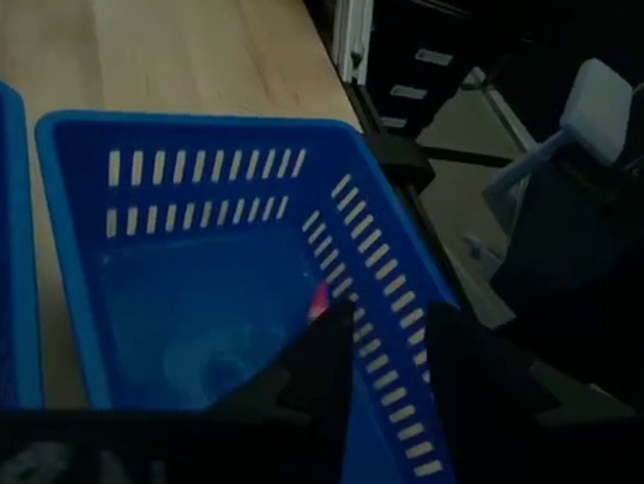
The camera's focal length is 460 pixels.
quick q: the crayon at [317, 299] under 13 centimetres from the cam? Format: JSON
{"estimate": false}
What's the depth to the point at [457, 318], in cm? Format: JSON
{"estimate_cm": 9.2}
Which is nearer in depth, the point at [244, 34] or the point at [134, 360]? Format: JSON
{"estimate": "point at [134, 360]"}
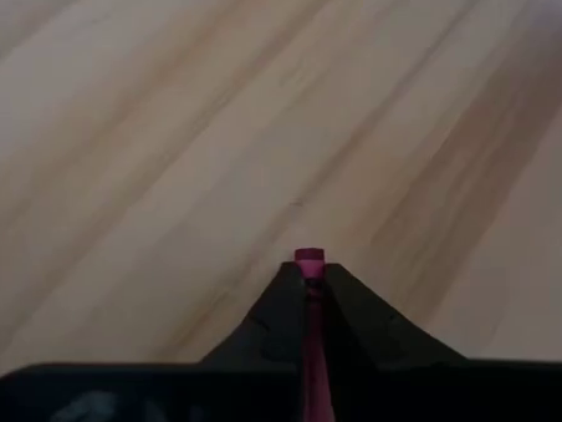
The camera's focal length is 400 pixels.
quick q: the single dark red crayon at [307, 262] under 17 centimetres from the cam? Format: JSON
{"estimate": true}
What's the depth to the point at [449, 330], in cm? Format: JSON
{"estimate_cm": 11.4}
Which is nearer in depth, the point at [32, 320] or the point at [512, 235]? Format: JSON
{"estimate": "point at [32, 320]"}
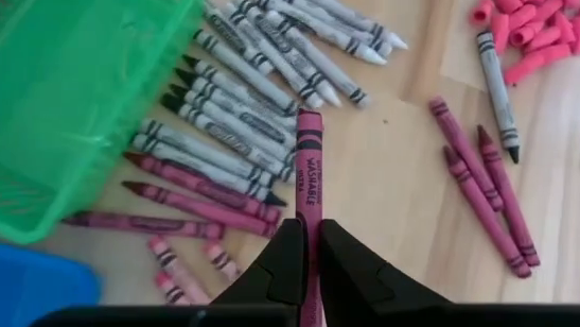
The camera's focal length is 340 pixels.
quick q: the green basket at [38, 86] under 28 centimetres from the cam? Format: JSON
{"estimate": true}
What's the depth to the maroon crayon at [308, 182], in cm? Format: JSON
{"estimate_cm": 10.5}
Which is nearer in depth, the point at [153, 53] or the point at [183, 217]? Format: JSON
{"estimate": "point at [153, 53]"}
